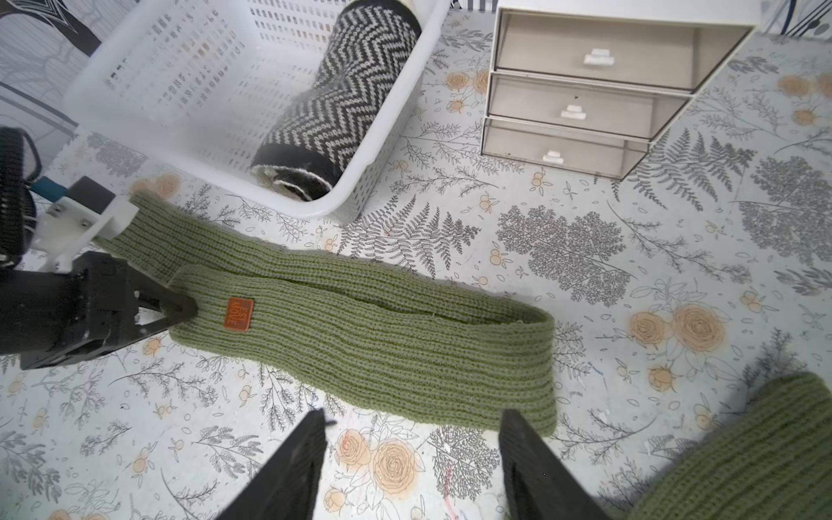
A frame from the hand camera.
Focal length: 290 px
If this image were a map with north pointing down, which of the orange label @ (237, 314) or the rolled black-and-white zigzag scarf @ (342, 103) would lie further north?
the orange label
Answer true or false: in the wrist camera view, the gripper is to the left of the rolled black-and-white zigzag scarf @ (342, 103).
false
